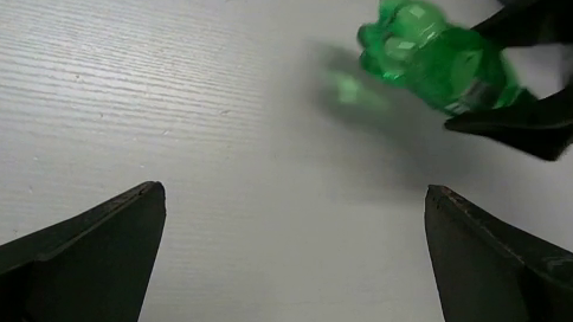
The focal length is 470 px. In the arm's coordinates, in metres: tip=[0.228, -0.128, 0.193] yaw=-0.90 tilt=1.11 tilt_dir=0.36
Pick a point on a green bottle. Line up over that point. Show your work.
Green bottle: pixel (417, 52)
Spot straight below the gripper: (157, 198)
Gap right in the image ≈ 0.156 m
Gap up in the image ≈ 0.102 m
Image right, in the arm's axes = (cos(yaw), sin(yaw)) = (cos(-0.90), sin(-0.90)) = (0.622, -0.783)
Image up, in the arm's axes = (-sin(yaw), cos(yaw)) = (0.783, 0.622)
Move = gap right × image right + gap up × image up = 0.156 × (0.622, -0.783) + 0.102 × (0.783, 0.622) = (0.177, -0.059) m
New position = tip + move = (0.228, -0.128) + (0.177, -0.059) = (0.405, -0.187) m
Distance to move = √(0.177² + (-0.059)²) = 0.187 m
Lined up to begin with (within 0.02 m)? 0.187 ≥ 0.02, so no
